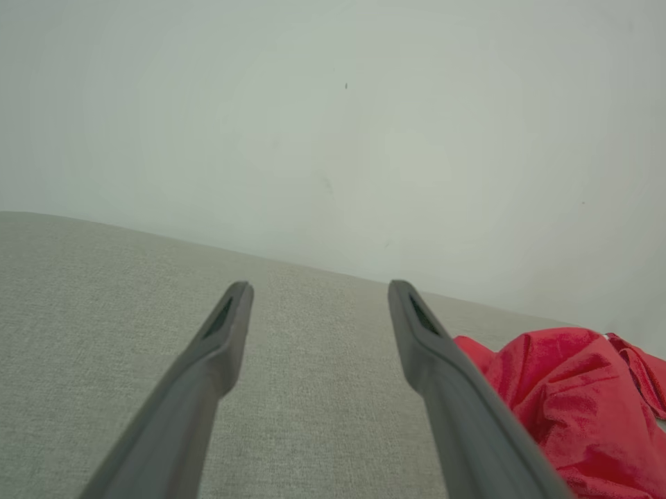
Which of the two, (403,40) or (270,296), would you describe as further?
(403,40)

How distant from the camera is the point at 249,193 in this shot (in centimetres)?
59.2

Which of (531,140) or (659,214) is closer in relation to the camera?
(531,140)

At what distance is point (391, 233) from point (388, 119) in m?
0.215

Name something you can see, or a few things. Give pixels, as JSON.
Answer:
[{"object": "garment", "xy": [568, 403]}]

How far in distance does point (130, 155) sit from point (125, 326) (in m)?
0.392

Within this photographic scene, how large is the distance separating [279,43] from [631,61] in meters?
0.632

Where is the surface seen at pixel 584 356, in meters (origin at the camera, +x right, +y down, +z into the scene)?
(0.167, 0.071, 0.237)

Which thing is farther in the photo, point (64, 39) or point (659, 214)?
point (659, 214)

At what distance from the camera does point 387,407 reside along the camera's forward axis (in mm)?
261

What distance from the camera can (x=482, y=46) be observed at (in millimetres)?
561

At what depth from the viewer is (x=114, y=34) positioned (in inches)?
17.84

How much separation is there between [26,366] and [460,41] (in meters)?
0.668

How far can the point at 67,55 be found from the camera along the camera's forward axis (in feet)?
1.483

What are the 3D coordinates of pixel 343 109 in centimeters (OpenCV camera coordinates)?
(1.7, -23.0, 56.3)

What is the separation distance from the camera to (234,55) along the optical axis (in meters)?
0.497

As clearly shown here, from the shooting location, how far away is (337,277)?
1.478 feet

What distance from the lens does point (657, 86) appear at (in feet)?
2.135
